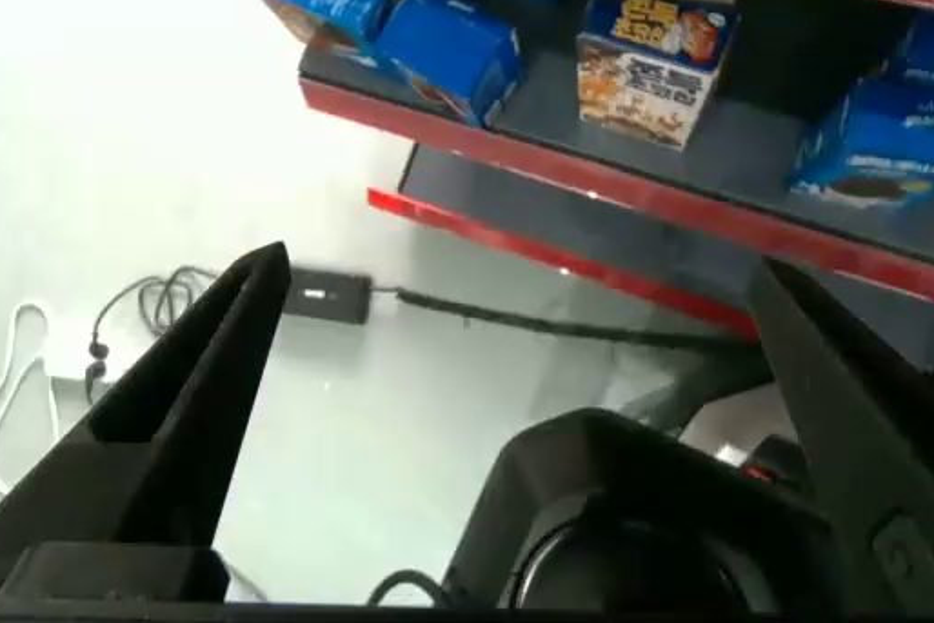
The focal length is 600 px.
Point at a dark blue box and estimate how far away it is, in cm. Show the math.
Position in the image: (447, 44)
Edges: (391, 16), (512, 89)
Size in the image = √((512 - 391)² + (89 - 16)²) = 141 px
Real size ≈ 13.1 cm
Distance = focal length · real size / size in the image = 600 · 13.1 / 141 = 55.7 cm
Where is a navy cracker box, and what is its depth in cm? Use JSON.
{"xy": [904, 142], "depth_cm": 41.7}
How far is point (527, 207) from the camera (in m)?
1.04
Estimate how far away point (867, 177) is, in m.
0.47
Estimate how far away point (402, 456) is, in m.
1.22
